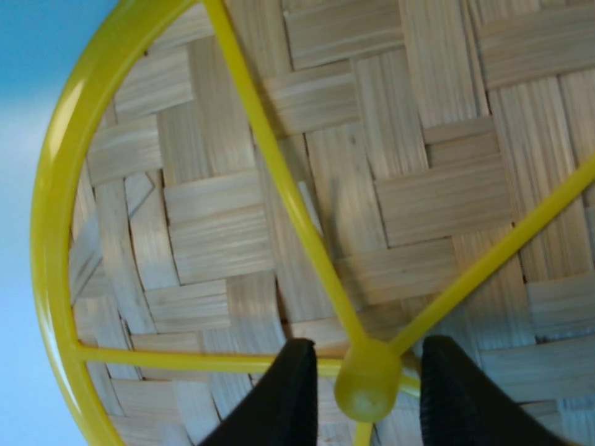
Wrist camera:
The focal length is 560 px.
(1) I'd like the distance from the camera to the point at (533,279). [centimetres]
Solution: The point at (533,279) sits about 12.4 cm away.
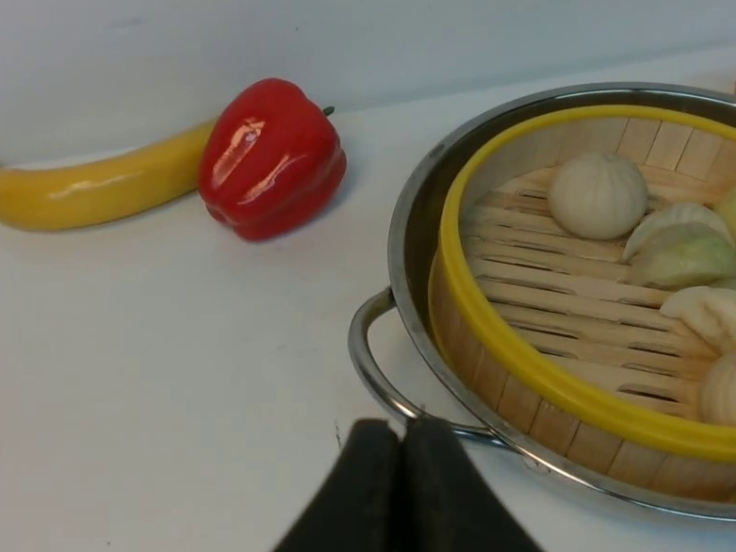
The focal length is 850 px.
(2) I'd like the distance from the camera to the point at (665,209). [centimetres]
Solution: The point at (665,209) sits about 44.6 cm away.
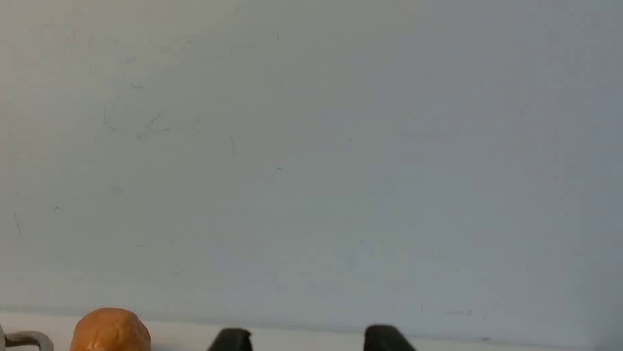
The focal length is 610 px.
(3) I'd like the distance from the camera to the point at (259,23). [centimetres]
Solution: The point at (259,23) sits about 55.0 cm away.
